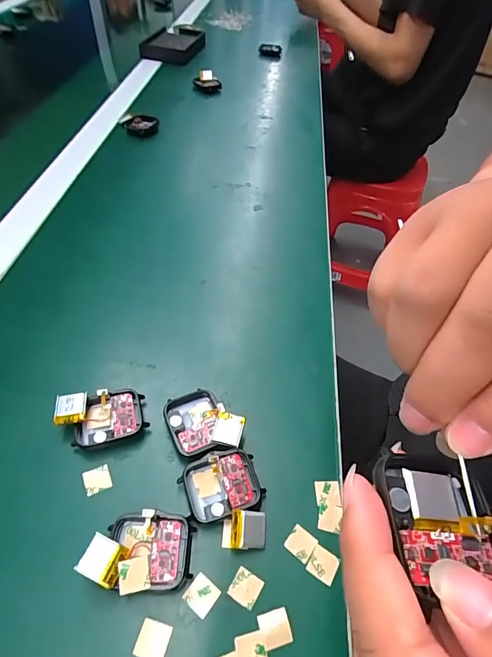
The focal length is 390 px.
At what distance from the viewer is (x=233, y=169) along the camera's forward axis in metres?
0.502

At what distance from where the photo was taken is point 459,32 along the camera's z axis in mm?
803

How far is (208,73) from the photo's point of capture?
0.659 m

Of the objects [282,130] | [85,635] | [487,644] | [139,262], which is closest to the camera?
[487,644]

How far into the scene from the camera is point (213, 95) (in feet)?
2.148

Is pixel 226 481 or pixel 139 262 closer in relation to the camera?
pixel 226 481

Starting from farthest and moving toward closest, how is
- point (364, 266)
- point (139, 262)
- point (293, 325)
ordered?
point (364, 266)
point (139, 262)
point (293, 325)

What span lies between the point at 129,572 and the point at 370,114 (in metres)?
1.106

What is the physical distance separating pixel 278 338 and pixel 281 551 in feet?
0.518

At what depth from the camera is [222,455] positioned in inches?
9.74

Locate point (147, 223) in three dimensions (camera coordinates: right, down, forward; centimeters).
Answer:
(-10.7, -11.4, 42.2)

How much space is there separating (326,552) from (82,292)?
0.931 feet

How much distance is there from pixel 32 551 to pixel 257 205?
0.375 meters

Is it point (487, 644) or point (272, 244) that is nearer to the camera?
point (487, 644)

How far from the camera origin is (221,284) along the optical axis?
36.4 centimetres

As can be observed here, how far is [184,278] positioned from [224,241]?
0.071 meters

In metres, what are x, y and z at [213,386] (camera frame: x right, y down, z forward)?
(-0.025, 0.043, 0.292)

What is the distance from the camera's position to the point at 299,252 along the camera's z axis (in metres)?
0.397

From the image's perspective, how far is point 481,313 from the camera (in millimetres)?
115

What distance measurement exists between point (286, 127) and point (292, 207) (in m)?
0.209

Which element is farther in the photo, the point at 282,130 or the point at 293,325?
the point at 282,130

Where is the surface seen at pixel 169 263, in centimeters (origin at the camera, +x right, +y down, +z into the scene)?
(-7.5, -6.3, 37.9)

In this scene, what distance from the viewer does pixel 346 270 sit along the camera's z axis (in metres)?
1.265
